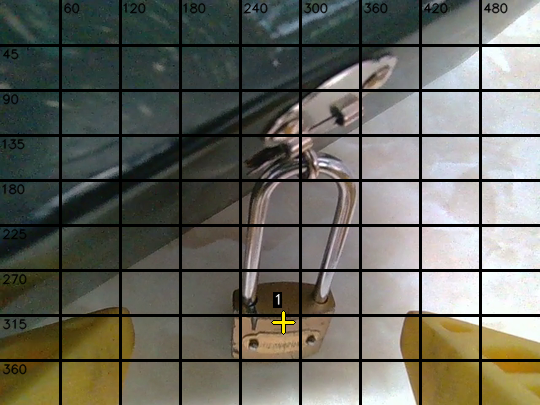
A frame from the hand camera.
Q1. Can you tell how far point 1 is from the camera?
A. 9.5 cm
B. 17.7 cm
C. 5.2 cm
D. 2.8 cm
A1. A.

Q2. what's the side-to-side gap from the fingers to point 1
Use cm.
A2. right: 0.5 cm

